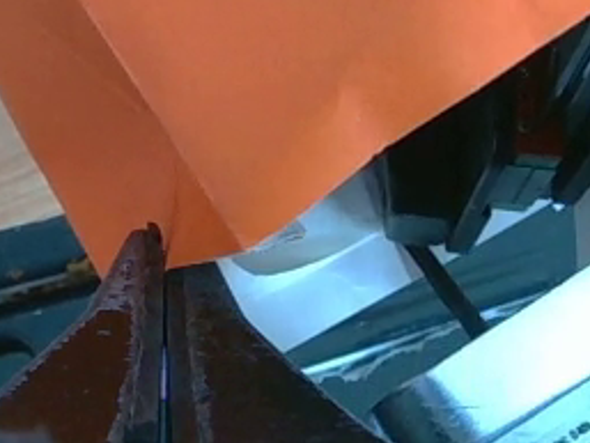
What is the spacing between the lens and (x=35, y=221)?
14.31 inches

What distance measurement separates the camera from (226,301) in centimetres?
11.3

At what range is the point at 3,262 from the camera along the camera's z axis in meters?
0.37

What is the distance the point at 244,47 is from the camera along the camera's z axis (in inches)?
4.76

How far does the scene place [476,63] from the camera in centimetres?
12.6

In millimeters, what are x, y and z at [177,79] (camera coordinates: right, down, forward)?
(-15, -18, 120)

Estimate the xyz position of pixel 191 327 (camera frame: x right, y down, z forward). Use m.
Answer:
(-0.011, 0.011, 0.104)

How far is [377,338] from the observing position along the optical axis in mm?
429

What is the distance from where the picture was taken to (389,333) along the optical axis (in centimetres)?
43.0

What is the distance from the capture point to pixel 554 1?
12.6cm

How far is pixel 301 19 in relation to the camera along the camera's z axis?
122mm
